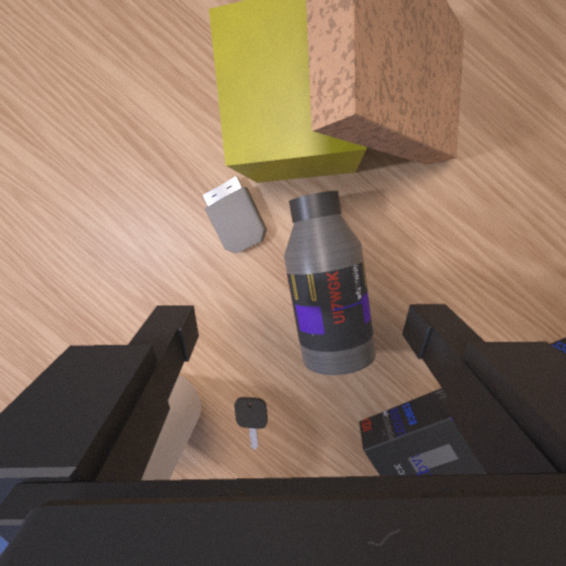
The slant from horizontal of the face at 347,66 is 35°.
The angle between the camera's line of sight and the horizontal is 74°.
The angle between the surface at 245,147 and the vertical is 90°.
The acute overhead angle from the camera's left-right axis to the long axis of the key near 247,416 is 86°.
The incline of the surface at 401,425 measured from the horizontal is 90°.
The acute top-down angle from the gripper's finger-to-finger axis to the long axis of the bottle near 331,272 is 79°.
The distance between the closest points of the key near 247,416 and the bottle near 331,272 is 66 millimetres.
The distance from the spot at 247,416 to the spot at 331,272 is 156 millimetres.
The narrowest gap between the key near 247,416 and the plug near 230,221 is 122 millimetres.
